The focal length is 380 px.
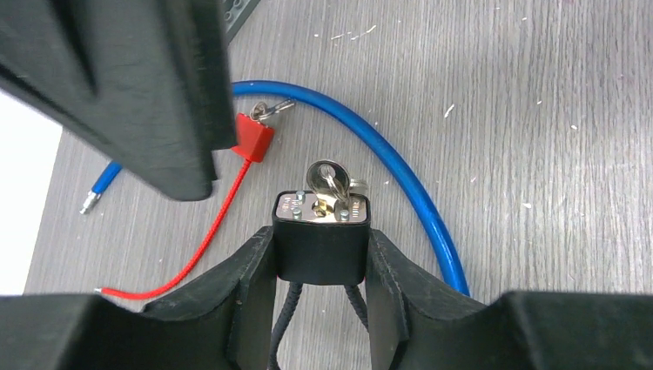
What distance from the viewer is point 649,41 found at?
7.78 inches

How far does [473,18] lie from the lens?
0.250 metres

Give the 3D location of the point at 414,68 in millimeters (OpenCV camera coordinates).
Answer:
(62, -82, 264)

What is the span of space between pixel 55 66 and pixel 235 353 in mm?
74

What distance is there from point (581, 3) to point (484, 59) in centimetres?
5.8

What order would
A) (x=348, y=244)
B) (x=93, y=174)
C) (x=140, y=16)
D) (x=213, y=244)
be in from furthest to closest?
1. (x=93, y=174)
2. (x=213, y=244)
3. (x=348, y=244)
4. (x=140, y=16)

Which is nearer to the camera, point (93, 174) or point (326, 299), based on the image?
point (326, 299)

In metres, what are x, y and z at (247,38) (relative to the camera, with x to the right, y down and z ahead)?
(-0.075, -0.140, 0.360)

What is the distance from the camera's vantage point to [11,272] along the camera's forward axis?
49.7cm

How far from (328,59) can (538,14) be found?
0.148m

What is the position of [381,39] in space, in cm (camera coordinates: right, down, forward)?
(4.1, -10.9, 28.3)

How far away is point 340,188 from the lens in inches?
5.22

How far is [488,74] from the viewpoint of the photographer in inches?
9.34

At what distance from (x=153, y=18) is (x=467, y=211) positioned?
197 millimetres

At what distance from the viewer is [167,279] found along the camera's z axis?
0.348 m

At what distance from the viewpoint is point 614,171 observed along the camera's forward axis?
19.3cm

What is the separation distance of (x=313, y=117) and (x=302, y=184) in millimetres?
54

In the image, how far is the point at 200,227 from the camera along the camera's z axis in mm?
339

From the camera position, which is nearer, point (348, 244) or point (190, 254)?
point (348, 244)

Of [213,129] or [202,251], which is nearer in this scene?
[213,129]

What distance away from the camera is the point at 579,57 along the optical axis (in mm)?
213

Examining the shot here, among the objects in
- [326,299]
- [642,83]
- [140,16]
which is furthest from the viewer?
[326,299]

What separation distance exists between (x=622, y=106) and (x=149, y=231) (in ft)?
1.275
